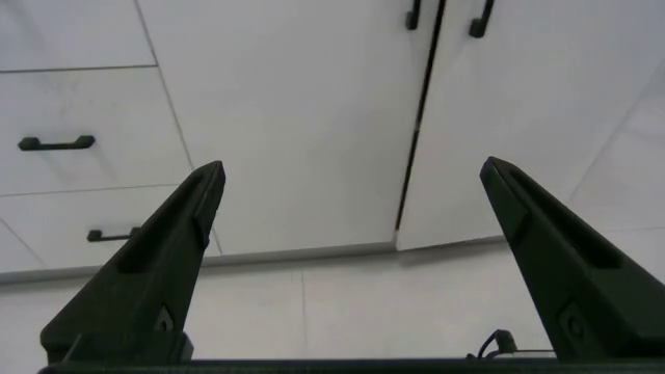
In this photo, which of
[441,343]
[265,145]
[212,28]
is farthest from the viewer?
[441,343]

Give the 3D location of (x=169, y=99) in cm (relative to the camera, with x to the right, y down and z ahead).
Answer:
(-23.9, -14.1, 49.8)

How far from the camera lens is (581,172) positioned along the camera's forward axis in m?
0.684

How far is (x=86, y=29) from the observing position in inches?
16.86

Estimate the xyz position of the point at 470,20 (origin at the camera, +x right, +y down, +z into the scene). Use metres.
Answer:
(0.188, -0.238, 0.461)

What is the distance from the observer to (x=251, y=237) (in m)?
0.708

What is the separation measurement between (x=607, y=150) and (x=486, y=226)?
266 mm

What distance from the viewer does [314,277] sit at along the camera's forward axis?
0.815 meters

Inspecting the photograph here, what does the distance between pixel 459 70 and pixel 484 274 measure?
0.531 metres

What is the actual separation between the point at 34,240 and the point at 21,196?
0.118 metres

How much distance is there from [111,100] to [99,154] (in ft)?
0.356

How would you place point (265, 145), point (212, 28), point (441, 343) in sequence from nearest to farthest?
point (212, 28), point (265, 145), point (441, 343)

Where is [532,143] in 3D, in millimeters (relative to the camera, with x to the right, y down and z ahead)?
(364, -93, 615)

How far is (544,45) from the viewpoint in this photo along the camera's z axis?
1.625 ft

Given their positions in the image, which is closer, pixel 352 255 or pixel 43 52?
pixel 43 52

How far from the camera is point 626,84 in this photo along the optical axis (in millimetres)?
557

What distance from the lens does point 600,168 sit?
68.5 cm

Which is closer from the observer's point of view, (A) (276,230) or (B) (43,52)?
(B) (43,52)

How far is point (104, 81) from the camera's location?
1.550ft

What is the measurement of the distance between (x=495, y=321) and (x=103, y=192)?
83.0 centimetres

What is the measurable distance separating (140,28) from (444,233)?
2.192 ft

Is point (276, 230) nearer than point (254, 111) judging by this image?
No

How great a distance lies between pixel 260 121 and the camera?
0.533 meters
